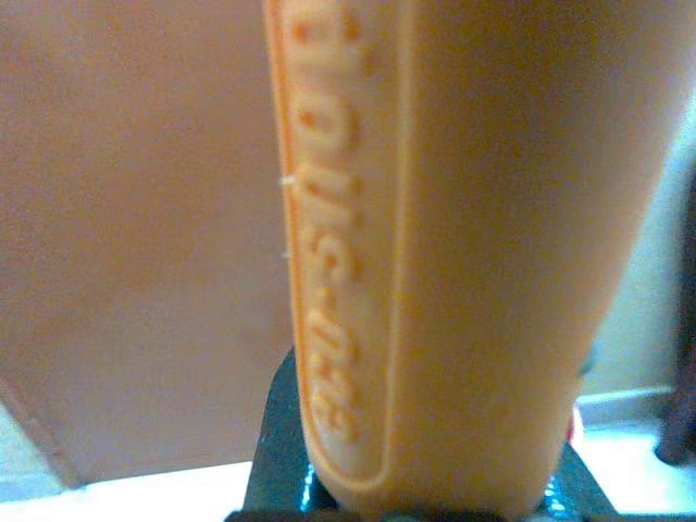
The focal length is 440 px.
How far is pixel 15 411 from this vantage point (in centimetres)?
85.4

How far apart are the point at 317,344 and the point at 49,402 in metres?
1.018

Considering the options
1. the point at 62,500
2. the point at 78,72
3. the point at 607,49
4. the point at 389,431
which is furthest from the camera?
the point at 62,500

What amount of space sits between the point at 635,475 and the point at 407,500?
1.011 metres

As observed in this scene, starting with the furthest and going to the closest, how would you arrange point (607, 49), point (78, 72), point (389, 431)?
point (78, 72) > point (389, 431) > point (607, 49)

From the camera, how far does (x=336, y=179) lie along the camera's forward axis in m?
0.049

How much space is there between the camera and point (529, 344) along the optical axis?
0.165 feet

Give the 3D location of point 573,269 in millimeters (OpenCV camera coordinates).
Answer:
(24, 1, 48)

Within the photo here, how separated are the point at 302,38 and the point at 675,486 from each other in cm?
107.1

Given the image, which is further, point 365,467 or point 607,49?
point 365,467

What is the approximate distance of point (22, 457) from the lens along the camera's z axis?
926mm

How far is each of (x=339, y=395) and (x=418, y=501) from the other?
18 millimetres

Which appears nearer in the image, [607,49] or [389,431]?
[607,49]

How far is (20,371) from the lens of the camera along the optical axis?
805 millimetres

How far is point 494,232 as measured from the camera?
45 mm

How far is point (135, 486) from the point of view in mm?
906

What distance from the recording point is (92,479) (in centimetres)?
95.2

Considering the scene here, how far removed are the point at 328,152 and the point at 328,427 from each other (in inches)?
1.61

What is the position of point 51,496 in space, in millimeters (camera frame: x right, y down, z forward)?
(-626, 491, 915)

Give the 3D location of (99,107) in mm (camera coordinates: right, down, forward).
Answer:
(-327, -199, 568)

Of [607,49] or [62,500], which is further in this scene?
[62,500]

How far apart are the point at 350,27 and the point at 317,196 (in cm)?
1.8

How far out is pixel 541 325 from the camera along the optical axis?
5.0cm
